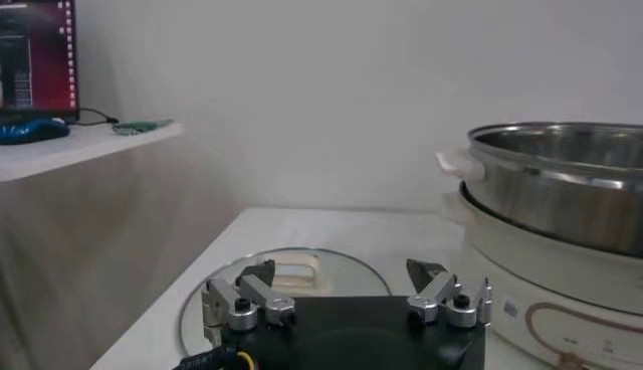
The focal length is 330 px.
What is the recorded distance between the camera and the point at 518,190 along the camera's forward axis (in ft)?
1.028

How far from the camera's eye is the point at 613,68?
605 mm

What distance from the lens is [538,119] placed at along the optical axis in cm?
64.8

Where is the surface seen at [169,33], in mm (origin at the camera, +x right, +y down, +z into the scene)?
(-331, -328, 697)

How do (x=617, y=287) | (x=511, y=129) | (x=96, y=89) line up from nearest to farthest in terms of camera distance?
(x=617, y=287), (x=511, y=129), (x=96, y=89)

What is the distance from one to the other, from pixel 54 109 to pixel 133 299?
556 mm

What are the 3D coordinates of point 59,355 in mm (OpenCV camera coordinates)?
(-874, 550, 1078)

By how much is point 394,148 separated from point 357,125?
3.68 inches

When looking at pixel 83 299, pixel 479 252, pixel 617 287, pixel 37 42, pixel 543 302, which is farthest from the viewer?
pixel 83 299

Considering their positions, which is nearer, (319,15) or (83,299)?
(319,15)

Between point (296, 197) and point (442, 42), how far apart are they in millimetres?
443

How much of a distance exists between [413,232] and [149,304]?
78.5 centimetres

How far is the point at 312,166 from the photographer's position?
746mm

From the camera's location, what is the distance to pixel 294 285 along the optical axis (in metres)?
0.433

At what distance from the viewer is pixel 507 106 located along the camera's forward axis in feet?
2.123

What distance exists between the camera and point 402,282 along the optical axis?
19.53 inches

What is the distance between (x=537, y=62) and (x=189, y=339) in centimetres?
73.4

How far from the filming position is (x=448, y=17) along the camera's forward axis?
0.611 metres

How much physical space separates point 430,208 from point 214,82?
1.808 feet

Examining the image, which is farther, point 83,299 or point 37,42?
point 83,299

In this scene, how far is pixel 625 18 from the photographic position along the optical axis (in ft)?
1.895

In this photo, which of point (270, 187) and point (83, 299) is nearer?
point (270, 187)

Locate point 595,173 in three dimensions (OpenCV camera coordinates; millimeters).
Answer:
(220, -12, 265)
